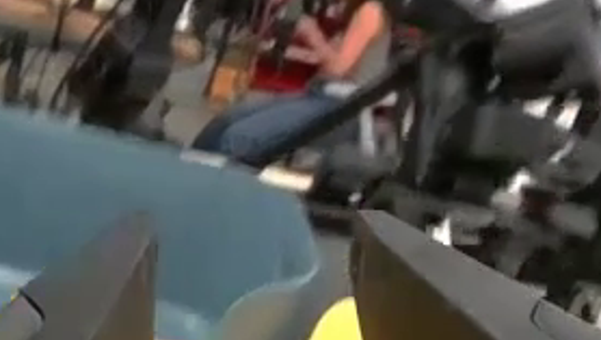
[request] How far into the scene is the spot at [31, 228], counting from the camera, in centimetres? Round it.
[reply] 58 cm
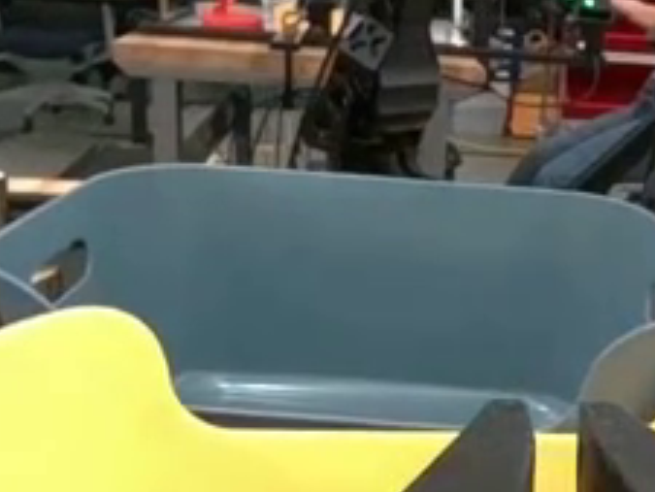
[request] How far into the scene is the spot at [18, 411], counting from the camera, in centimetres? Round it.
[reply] 33 cm
